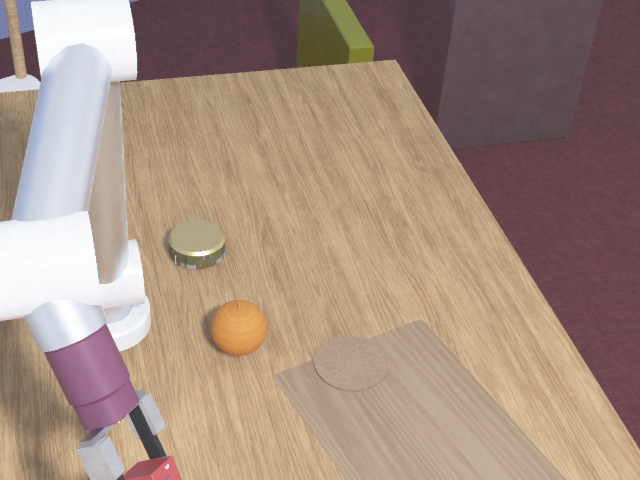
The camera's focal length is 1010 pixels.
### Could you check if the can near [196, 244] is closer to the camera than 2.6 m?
yep

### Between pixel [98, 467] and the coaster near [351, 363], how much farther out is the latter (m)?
0.46

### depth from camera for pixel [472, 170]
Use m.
3.15

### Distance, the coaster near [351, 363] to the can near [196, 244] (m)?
0.30

